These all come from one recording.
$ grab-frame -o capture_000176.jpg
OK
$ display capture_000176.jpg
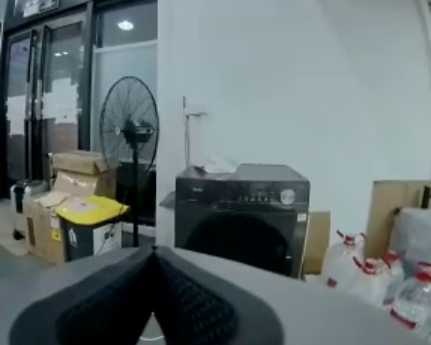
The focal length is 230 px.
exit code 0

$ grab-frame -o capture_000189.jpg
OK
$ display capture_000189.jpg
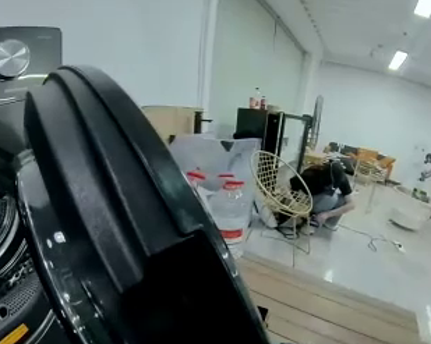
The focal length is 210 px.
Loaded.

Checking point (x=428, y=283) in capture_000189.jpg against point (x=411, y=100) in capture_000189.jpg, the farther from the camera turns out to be point (x=411, y=100) in capture_000189.jpg.
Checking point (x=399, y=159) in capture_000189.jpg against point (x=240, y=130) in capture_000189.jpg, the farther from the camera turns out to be point (x=399, y=159) in capture_000189.jpg.
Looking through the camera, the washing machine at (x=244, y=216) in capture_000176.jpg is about 1.03m away.
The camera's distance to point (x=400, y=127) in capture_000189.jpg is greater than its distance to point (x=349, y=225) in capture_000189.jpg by 2.06m.
